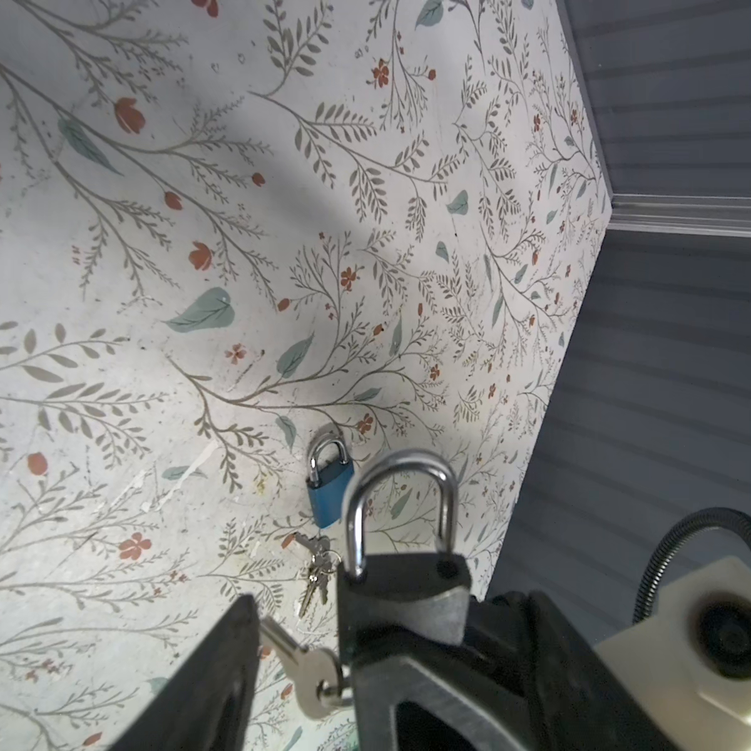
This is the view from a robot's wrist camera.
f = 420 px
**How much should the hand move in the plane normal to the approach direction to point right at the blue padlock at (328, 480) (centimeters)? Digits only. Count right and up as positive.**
-3.8, -10.1

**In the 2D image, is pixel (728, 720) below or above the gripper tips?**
below

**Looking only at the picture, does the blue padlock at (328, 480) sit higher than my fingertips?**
yes

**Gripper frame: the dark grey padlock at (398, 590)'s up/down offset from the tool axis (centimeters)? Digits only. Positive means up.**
0.3

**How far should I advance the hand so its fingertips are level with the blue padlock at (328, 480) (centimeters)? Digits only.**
16.7

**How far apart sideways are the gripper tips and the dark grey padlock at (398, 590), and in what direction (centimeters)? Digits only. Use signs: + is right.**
0.3

